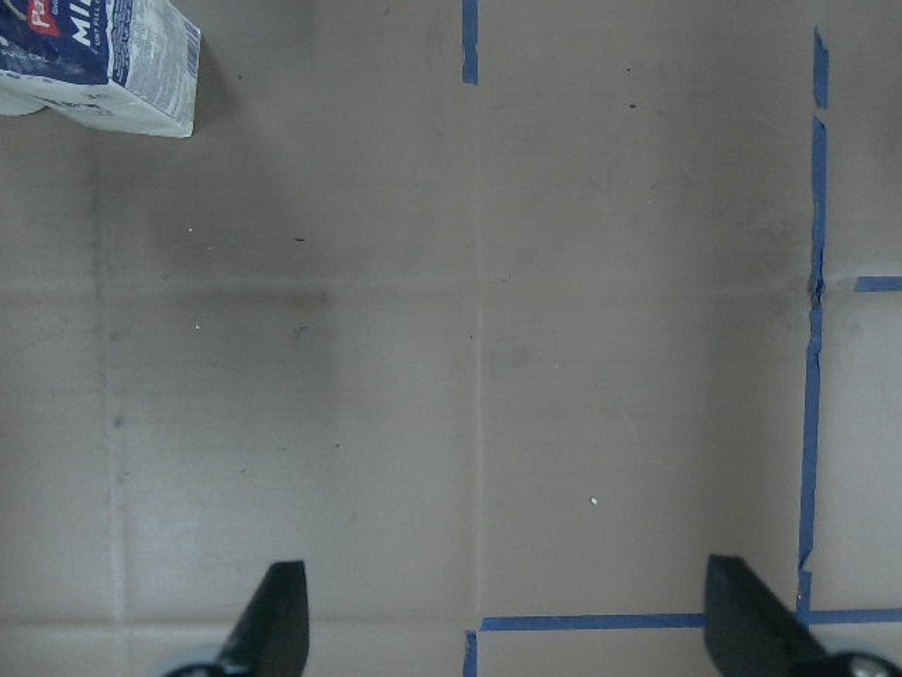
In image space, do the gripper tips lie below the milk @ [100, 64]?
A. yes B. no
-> A
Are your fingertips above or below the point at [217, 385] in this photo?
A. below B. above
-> A
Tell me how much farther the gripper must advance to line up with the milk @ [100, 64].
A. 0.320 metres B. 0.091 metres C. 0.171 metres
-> C
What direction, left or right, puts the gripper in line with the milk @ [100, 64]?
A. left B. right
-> A
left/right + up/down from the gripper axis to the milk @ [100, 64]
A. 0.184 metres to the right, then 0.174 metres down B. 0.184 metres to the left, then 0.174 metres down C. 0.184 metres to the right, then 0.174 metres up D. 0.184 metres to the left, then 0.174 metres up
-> D
